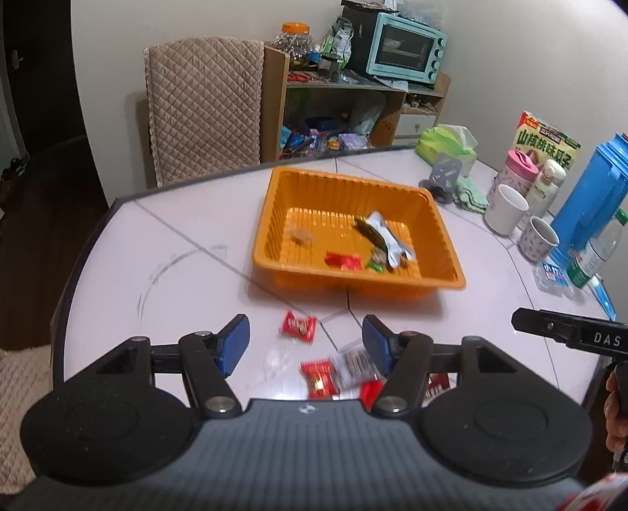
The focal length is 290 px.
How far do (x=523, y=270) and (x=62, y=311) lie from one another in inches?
32.13

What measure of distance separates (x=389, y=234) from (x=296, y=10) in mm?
1176

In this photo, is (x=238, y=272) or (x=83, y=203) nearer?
(x=238, y=272)

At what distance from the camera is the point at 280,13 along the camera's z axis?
97.0 centimetres

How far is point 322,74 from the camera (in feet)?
3.29

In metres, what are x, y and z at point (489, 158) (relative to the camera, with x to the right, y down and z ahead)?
(0.881, -0.433, 1.167)

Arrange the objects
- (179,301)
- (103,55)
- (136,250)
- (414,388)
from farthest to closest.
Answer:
(103,55), (136,250), (179,301), (414,388)

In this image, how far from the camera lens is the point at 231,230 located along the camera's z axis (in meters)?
0.45

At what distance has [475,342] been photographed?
87 mm

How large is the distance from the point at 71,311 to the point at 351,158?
2.100 feet

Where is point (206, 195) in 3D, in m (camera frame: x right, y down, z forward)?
(-0.180, -0.095, 0.501)

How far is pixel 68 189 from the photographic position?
5.260 feet

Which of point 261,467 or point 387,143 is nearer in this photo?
point 261,467

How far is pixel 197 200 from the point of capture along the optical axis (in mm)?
488

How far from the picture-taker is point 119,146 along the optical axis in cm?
108.2

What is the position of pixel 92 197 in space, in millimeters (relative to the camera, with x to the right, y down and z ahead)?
(-1452, -348, 1578)

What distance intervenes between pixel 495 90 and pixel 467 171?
74.4cm

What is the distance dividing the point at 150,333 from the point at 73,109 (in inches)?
106.19

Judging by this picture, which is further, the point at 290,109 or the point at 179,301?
the point at 290,109

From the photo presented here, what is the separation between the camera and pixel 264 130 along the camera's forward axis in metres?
1.12

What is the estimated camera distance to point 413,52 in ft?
3.60

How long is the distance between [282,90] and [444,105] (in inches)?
35.75

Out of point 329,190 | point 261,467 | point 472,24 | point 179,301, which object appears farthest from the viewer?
point 472,24
